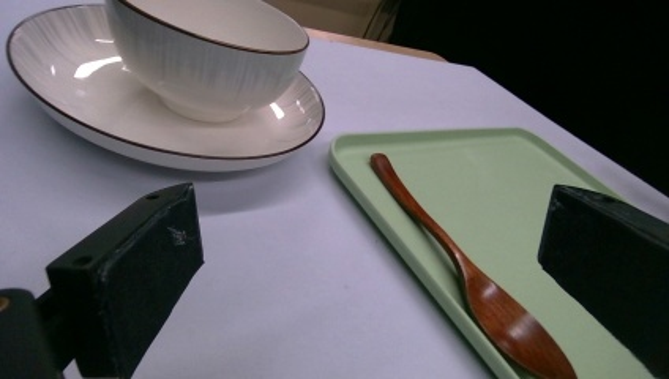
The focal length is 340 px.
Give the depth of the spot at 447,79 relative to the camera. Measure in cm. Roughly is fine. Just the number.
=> 57
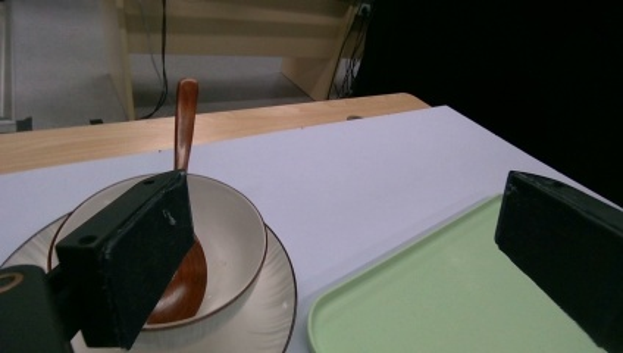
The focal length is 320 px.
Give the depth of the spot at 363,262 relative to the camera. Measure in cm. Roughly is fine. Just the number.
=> 30
